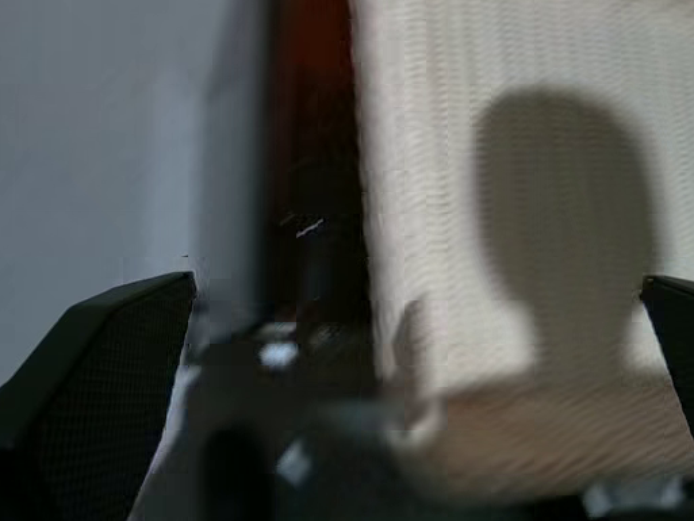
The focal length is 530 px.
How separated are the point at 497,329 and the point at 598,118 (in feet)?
0.516

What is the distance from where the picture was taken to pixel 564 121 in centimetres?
32.6

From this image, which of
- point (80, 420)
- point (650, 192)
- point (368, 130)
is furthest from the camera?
point (650, 192)

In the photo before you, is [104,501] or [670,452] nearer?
[104,501]

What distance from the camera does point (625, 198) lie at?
333mm

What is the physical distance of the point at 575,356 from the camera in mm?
307

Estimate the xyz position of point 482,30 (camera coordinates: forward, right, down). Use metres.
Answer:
(0.316, 0.082, -0.140)

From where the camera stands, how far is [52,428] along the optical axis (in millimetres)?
70

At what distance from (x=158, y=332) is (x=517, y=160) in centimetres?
26.4

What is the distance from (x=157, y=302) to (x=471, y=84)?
26.4 centimetres

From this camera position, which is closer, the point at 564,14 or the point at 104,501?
the point at 104,501

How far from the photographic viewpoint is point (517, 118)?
0.316m

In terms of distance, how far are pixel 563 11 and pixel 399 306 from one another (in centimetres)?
23.8

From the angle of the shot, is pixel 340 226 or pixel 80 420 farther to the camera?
pixel 340 226

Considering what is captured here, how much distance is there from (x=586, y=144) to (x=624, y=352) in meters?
0.131

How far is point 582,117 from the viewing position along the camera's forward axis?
1.083 ft

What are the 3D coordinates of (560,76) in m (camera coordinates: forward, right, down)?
(0.329, 0.136, -0.117)

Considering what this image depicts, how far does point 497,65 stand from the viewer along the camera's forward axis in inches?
12.45

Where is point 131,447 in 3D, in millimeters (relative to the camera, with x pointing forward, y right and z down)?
(88, -35, 31)

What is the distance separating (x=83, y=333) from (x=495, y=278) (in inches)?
9.84

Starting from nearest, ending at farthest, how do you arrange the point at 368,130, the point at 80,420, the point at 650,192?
the point at 80,420 < the point at 368,130 < the point at 650,192

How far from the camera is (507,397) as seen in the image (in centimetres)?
28.9

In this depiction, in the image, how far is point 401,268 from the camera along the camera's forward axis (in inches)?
9.17
